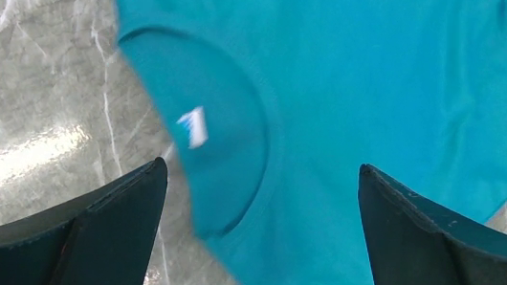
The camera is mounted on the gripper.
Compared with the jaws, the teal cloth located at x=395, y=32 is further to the right in the image.
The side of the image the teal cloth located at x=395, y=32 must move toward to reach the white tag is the left.
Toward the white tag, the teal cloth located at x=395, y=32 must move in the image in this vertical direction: down.
